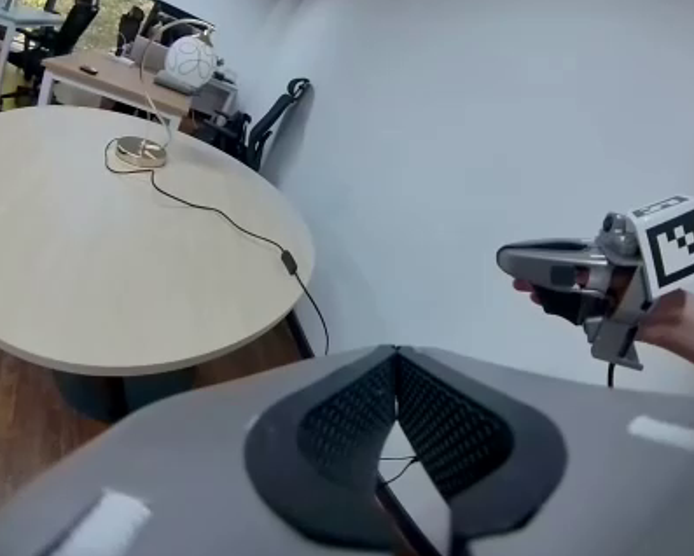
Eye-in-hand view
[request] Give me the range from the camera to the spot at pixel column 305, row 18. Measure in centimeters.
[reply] Approximately 199.3 cm.
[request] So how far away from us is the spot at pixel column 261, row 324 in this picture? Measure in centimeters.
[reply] Approximately 46.0 cm.
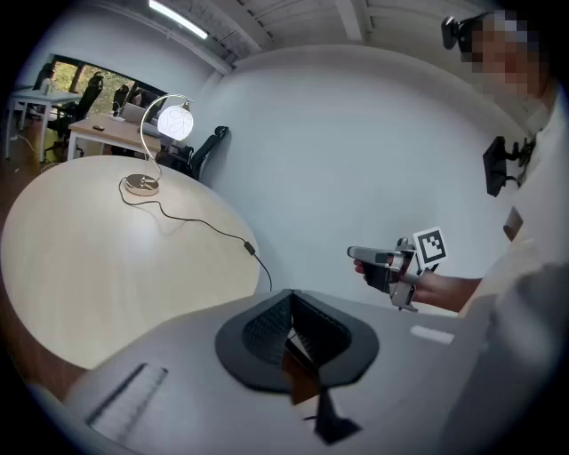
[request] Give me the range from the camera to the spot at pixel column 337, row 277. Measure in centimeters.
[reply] Approximately 79.5 cm.
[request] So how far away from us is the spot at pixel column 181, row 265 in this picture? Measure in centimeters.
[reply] Approximately 30.6 cm.
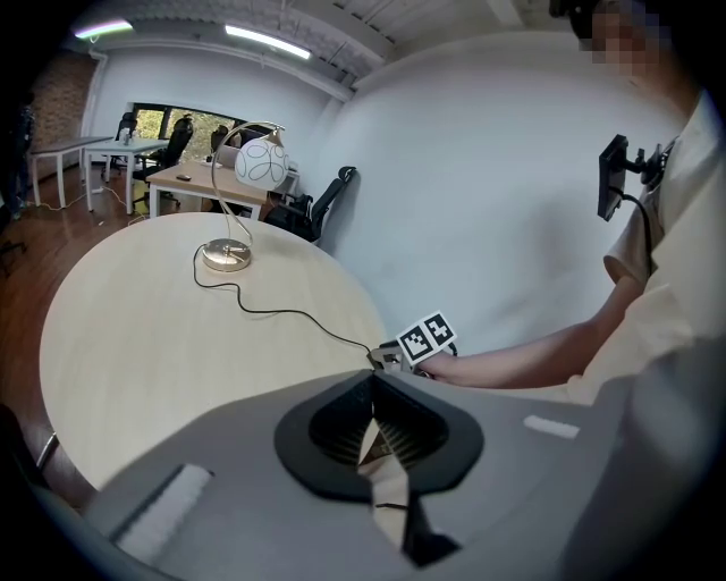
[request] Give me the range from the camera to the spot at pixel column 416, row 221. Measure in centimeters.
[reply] Approximately 91.3 cm.
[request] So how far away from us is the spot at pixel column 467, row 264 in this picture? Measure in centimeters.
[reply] Approximately 68.2 cm.
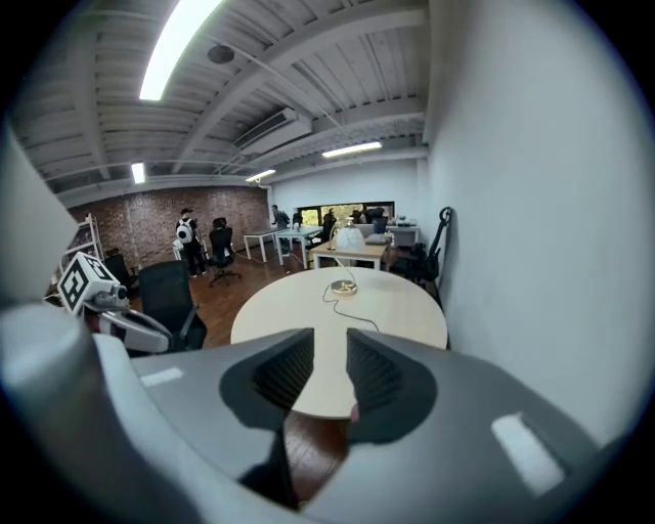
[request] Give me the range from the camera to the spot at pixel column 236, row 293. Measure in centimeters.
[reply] Approximately 234.2 cm.
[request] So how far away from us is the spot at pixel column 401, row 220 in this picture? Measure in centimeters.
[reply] Approximately 313.5 cm.
